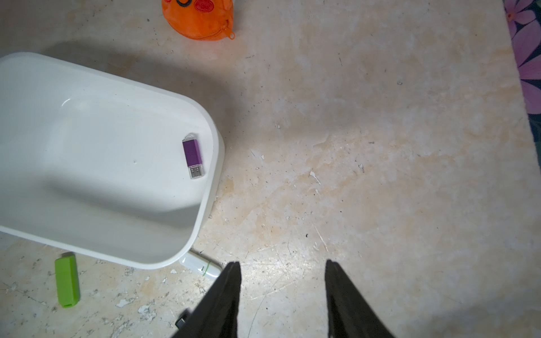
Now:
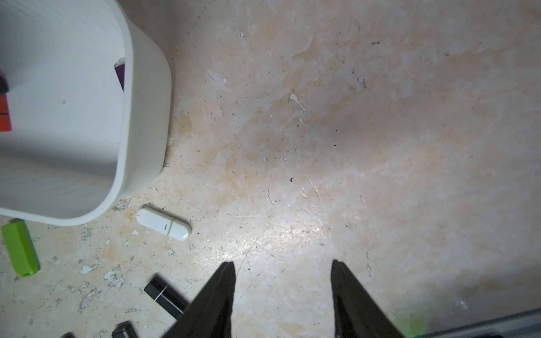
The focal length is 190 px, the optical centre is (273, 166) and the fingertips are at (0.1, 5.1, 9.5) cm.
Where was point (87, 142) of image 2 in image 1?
[147, 193]
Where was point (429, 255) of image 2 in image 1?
[409, 302]
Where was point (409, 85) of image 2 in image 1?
[394, 173]
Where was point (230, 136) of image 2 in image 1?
[263, 198]
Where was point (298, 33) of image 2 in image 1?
[319, 130]
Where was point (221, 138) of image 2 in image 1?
[255, 199]
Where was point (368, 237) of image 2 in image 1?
[363, 285]
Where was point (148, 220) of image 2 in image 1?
[187, 261]
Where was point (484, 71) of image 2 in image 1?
[443, 168]
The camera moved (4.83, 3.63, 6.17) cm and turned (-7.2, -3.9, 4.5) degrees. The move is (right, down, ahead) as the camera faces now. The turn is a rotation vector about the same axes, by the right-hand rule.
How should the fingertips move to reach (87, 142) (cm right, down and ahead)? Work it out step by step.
Match in image 1: (147, 193)
Lens distortion: small
Corrected for the turn = (147, 193) rotated by (7.2, 3.9, -4.5) degrees = (168, 177)
Parallax in x = 168 − 87 = 81 px
Pixels from centre = 168 − 273 = -105 px
Depth = (focal length × move right − pixels from centre × move ahead) / parallax = (190 × 4.83 − (-105) × 6.17) / 81 = (917.7 − (-647.85)) / 81 = 1565.55 / 81 = 19.3 cm
Right of the camera ≈ -19.0 cm
Down from the camera ≈ -2.3 cm
From the fingertips = (right, down, depth) − fingertips = (-19.0, -2.3, 19.3) − (0.1, 5.1, 9.5) = (-19.1, -7.4, 9.8) cm
Would the fingertips close on that exact spot? no
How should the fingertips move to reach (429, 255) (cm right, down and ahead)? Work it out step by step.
Match in image 1: (409, 302)
Lens distortion: small
Corrected for the turn = (409, 302) rotated by (7.2, 3.9, -4.5) degrees = (427, 264)
Parallax in y = 264 − 255 = 9 px, too small to triangulate
Depth ≈ 19.5 cm
Right of the camera ≈ 16.0 cm
Down from the camera ≈ 8.6 cm
From the fingertips = (right, down, depth) − fingertips = (16.0, 8.6, 19.5) − (0.1, 5.1, 9.5) = (15.9, 3.5, 10.0) cm
Would the fingertips close on that exact spot? no
